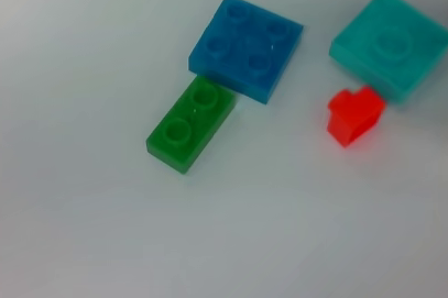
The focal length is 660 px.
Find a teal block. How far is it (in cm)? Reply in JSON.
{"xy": [391, 46], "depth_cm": 23.6}
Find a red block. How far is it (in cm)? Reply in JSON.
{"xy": [357, 112], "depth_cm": 21.7}
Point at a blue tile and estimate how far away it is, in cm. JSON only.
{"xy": [243, 50], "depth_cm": 23.8}
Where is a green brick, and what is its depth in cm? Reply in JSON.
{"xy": [203, 108], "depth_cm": 22.5}
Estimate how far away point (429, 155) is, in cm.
22.8
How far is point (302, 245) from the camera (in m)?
0.213
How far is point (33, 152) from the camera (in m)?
0.228
